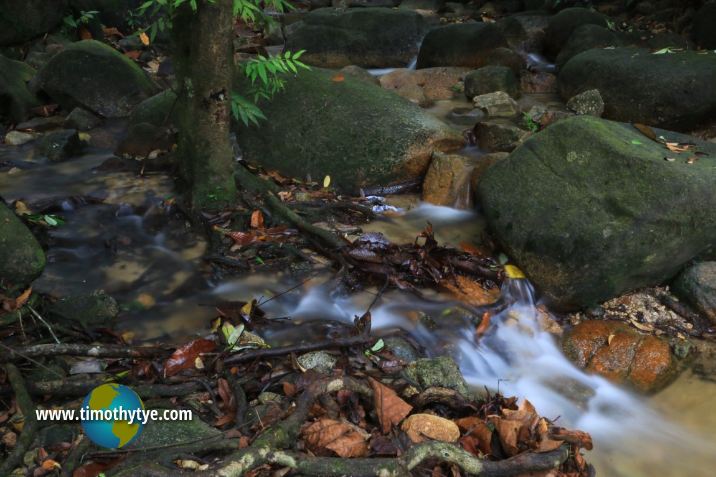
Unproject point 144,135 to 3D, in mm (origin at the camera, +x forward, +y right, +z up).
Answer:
(6445, -2588, 1251)

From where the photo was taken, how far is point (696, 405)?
3.90 m

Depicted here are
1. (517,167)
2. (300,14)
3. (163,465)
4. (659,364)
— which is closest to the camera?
(163,465)

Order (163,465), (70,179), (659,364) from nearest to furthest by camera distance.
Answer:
(163,465)
(659,364)
(70,179)

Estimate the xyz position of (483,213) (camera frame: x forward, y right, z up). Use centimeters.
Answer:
(581, 137, 28)

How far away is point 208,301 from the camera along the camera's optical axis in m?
4.20

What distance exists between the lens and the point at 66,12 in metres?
9.97

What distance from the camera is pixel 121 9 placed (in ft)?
36.7

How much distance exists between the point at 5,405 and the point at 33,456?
49 centimetres

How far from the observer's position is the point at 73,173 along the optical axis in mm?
6180

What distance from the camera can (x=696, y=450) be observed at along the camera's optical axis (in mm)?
3584

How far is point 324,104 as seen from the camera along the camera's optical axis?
6.40m

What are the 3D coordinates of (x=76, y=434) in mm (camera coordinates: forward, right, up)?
(2646, -1400, -974)

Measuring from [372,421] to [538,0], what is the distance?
1378cm

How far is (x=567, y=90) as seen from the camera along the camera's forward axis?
883 centimetres

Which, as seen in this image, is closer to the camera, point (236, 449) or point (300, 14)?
point (236, 449)

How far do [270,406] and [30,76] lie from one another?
312 inches

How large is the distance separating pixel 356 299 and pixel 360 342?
83 cm

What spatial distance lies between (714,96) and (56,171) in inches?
320

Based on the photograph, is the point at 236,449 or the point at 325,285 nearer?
the point at 236,449

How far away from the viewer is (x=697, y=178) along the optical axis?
14.5 feet

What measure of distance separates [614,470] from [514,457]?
117 cm

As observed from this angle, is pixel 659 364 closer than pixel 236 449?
No
